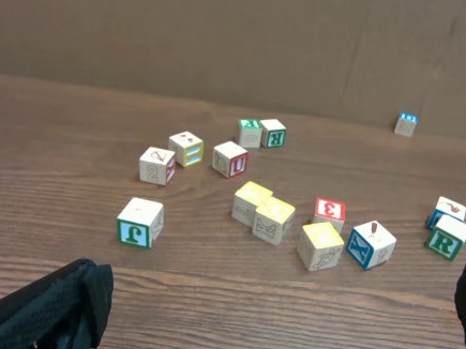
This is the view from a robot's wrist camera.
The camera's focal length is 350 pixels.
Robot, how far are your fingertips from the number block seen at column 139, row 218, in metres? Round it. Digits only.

0.23

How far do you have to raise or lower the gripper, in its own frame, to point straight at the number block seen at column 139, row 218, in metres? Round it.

down 0.11

